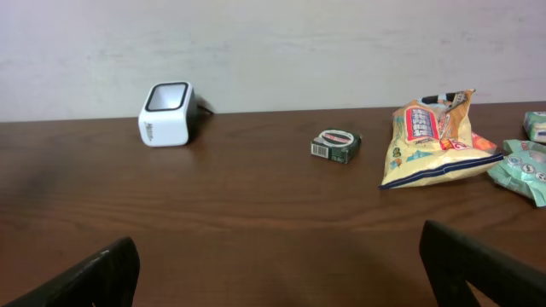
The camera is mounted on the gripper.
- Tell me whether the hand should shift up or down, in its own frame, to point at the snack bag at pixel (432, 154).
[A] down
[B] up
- [A] down
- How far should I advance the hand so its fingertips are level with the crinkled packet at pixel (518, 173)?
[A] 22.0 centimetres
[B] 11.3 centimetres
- [A] 22.0 centimetres
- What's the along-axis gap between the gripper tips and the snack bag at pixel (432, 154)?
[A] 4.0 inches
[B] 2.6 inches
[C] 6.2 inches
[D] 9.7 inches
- [D] 9.7 inches
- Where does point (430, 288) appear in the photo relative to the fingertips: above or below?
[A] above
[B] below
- [B] below
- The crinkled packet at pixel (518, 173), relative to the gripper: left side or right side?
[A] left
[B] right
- [B] right
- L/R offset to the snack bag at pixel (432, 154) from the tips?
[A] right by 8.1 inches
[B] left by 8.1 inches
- [A] right by 8.1 inches
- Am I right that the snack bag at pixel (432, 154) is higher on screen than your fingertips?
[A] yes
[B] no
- [A] yes
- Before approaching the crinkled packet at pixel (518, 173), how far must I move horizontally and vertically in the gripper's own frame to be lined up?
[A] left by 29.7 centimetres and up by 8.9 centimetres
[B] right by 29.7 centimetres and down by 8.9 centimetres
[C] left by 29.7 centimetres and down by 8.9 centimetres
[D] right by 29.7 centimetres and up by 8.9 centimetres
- [B] right by 29.7 centimetres and down by 8.9 centimetres
